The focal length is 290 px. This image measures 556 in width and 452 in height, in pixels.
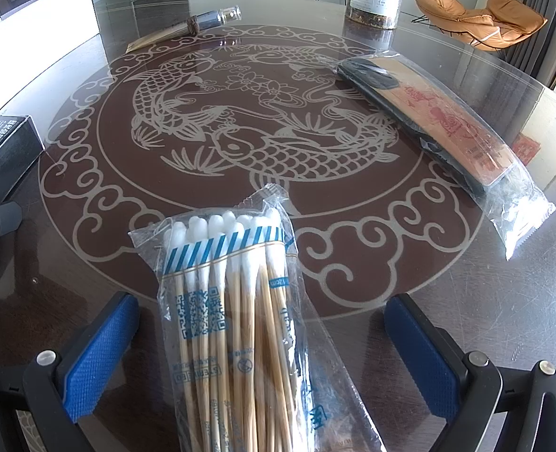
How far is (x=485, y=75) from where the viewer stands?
0.937ft

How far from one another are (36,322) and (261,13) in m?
0.432

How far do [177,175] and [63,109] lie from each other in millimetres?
164

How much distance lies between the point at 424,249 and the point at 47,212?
21.5 centimetres

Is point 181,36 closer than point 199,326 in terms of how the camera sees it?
No

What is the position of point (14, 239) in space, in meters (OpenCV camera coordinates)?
(-0.160, 0.011, 0.124)

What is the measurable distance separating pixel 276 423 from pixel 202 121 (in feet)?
0.574

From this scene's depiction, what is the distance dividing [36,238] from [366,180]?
0.194 metres

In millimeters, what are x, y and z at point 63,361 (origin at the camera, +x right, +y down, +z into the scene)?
(-60, 40, 60)

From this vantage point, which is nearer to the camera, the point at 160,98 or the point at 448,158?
the point at 448,158

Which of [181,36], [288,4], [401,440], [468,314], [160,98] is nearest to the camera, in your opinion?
[401,440]

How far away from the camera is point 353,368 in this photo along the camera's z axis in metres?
0.104

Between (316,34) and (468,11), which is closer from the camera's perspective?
(316,34)

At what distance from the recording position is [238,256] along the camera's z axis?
0.099 meters

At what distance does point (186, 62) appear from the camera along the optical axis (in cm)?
23.4

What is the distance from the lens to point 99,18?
38.9cm

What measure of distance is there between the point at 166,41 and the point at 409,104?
0.886 feet

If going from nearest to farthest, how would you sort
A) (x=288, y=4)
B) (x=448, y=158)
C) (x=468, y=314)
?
(x=468, y=314)
(x=448, y=158)
(x=288, y=4)

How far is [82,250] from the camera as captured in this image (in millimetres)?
125

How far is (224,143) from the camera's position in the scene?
170 mm

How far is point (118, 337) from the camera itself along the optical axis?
89 mm

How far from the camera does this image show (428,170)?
0.166 metres

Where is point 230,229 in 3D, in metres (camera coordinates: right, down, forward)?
(-0.017, 0.001, 0.104)
